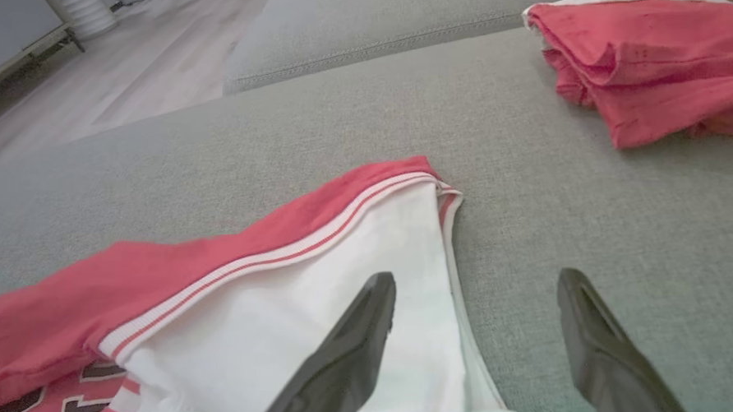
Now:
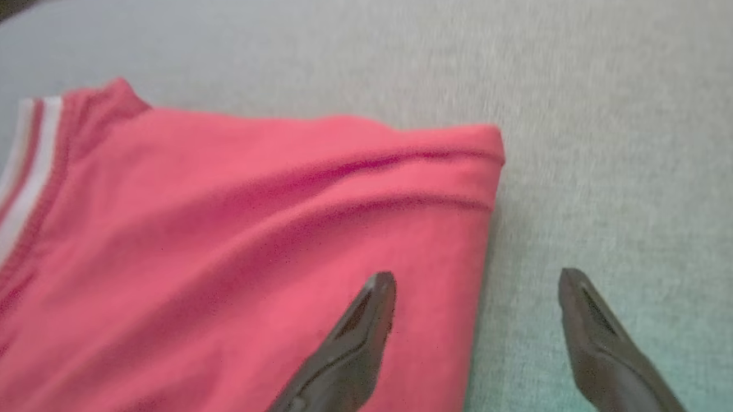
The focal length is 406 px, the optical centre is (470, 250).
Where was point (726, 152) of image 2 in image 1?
hidden
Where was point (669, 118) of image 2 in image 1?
hidden
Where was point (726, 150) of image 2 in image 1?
hidden
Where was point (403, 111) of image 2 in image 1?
[192, 219]
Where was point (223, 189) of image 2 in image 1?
[23, 307]
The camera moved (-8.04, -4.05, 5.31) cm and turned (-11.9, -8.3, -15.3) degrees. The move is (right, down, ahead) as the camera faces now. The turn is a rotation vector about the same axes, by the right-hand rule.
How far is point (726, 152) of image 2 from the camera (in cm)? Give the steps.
In image 1: hidden, so can't triangulate
Depth by eye ≈ 15.9 cm
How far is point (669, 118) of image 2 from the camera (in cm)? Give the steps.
In image 1: hidden, so can't triangulate
Depth by eye ≈ 17.0 cm
